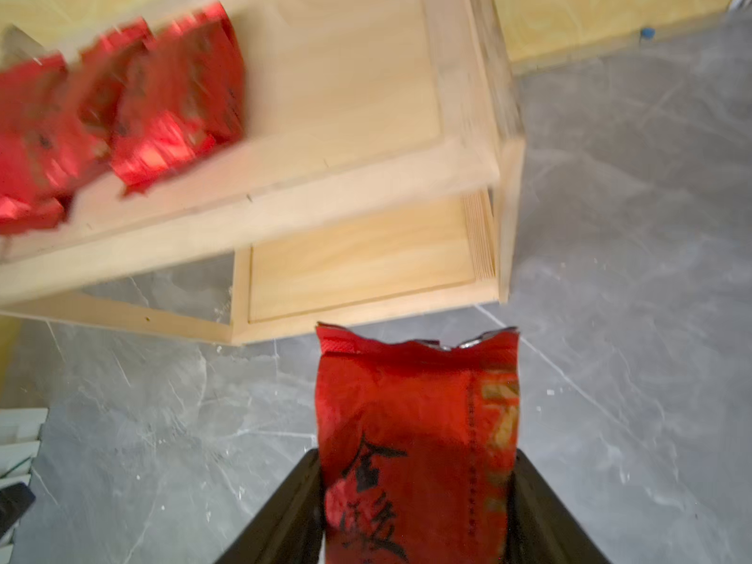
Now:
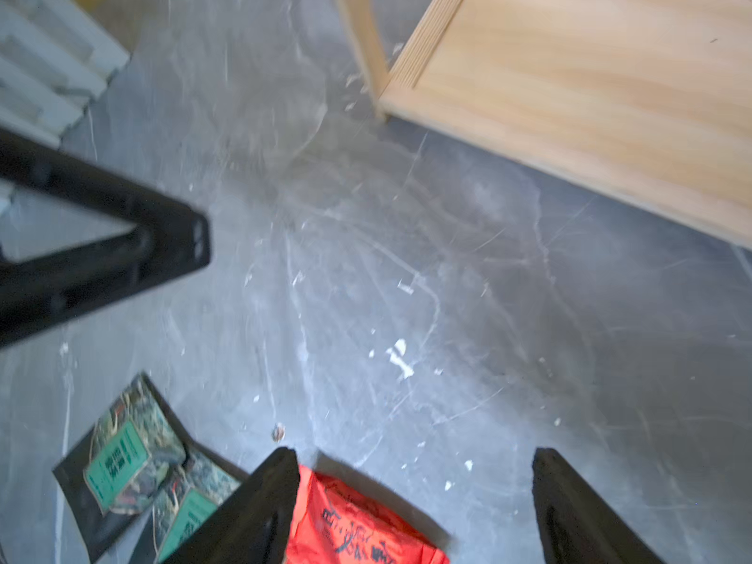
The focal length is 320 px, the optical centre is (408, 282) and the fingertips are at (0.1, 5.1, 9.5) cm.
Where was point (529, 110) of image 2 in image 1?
[320, 295]
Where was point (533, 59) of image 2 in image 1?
[308, 261]
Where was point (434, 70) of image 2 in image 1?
[255, 303]
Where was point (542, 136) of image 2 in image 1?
[333, 309]
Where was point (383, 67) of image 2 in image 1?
[221, 328]
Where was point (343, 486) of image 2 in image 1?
out of view
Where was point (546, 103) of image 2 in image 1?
[327, 285]
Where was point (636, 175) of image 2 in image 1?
[392, 300]
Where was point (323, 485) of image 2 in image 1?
out of view
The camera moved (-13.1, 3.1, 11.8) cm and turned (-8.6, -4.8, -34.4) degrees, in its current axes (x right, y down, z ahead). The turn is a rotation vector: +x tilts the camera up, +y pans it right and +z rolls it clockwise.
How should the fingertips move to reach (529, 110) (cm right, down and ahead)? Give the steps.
In image 1: (320, 295)
Lens distortion: small
With the camera's turn undone = (320, 295) rotated by (8.6, 4.8, 34.4) degrees = (368, 206)
Disparity in x = 368 - 529 = -161 px
Pixels from centre = 368 - 408 = -40 px
Depth = (focal length * move right - pixels from centre * move ahead) / disparity = (320 * (-13.1) - (-40) * 11.8) / (-161) = (-4192 - (-472)) / (-161) = -3720 / (-161) = 23.1 cm
Right of the camera: about 8.7 cm
Down from the camera: about -11.6 cm
From the fingertips = (right, down, depth) - fingertips = (8.7, -11.6, 23.1) - (0.1, 5.1, 9.5) = (8.6, -16.7, 13.6) cm
Between the fingers? no
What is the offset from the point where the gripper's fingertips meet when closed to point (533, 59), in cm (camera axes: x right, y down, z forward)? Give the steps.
In image 1: (308, 261)
Lens distortion: small
With the camera's turn undone = (308, 261) rotated by (8.6, 4.8, 34.4) degrees = (376, 169)
Disparity in x = 376 - 533 = -157 px
Pixels from centre = 376 - 408 = -32 px
Depth = (focal length * move right - pixels from centre * move ahead) / disparity = (320 * (-13.1) - (-32) * 11.8) / (-157) = (-4192 - (-377.6)) / (-157) = -3814.4 / (-157) = 24.3 cm
Right of the camera: about 9.5 cm
Down from the camera: about -15.8 cm
From the fingertips = (right, down, depth) - fingertips = (9.5, -15.8, 24.3) - (0.1, 5.1, 9.5) = (9.4, -20.9, 14.8) cm
Between the fingers? no
